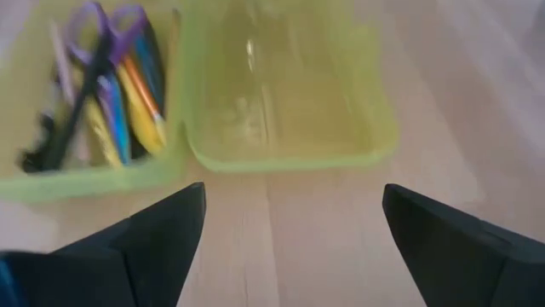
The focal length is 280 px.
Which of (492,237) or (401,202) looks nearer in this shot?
(492,237)

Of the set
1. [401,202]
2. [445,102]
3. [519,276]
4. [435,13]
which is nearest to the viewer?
[519,276]

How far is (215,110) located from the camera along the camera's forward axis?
0.726 ft

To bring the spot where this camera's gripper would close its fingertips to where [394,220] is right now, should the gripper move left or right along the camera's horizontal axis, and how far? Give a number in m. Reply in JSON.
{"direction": "right", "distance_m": 0.034}

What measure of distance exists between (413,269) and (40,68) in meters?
0.334

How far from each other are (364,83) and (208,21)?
0.167 m

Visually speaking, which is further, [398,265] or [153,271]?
[398,265]

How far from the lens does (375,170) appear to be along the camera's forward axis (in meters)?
0.188

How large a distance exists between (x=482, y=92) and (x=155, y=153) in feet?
0.824

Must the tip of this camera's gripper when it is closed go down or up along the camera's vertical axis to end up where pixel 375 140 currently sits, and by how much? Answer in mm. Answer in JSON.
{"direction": "up", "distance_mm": 28}

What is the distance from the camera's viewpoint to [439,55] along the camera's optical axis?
0.236m

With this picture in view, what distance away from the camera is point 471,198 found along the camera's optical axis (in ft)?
0.572

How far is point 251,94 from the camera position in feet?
0.747

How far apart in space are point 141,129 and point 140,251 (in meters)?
0.154

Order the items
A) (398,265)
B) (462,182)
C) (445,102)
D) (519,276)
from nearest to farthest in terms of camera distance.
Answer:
(519,276), (398,265), (462,182), (445,102)

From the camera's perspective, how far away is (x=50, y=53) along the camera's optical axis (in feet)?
0.880

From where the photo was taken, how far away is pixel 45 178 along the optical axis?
18.0 centimetres

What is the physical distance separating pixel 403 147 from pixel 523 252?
14.4cm

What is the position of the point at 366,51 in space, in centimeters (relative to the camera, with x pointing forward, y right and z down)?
(24.4, 8.4, -9.0)

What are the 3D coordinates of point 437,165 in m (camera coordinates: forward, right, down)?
(0.187, 0.113, 0.008)

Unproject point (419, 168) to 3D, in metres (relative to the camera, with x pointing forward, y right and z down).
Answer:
(0.187, 0.100, 0.010)

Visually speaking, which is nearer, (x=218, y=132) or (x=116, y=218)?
(x=116, y=218)

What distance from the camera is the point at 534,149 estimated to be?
0.188 m

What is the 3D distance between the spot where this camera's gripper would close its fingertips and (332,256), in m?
0.072

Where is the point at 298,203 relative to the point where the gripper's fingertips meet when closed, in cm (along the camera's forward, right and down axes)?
(7.0, 0.7, 1.4)

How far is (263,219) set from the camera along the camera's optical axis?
0.576 feet

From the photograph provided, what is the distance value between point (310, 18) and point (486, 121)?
0.176m
